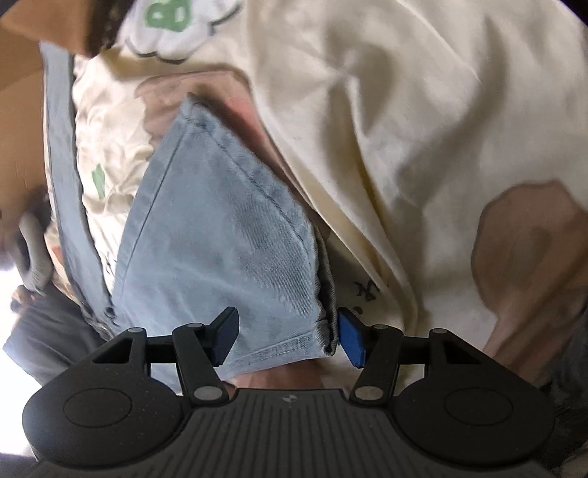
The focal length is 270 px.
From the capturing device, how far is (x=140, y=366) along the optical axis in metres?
0.062

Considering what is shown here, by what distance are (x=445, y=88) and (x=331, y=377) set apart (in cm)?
24.0

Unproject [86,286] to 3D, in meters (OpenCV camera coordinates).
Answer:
(-0.614, 0.108, 0.640)

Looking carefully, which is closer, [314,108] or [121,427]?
[121,427]

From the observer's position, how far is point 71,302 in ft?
2.382

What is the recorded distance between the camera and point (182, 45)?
0.138 m

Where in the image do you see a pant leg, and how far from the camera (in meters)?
(220, 239), 0.215 meters

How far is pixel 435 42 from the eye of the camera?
0.249 feet

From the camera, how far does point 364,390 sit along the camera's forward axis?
5.8 cm

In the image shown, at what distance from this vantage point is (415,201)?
0.119m

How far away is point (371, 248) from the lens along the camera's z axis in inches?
5.77

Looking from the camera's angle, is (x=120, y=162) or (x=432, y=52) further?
(x=120, y=162)

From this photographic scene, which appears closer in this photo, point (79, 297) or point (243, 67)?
point (243, 67)

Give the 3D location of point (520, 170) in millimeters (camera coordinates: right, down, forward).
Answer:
(99, -35, 85)

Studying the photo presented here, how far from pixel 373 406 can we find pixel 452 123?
10.5cm

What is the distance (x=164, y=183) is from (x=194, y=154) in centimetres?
5.1

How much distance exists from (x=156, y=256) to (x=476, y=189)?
300 mm

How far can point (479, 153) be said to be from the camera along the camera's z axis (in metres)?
0.093
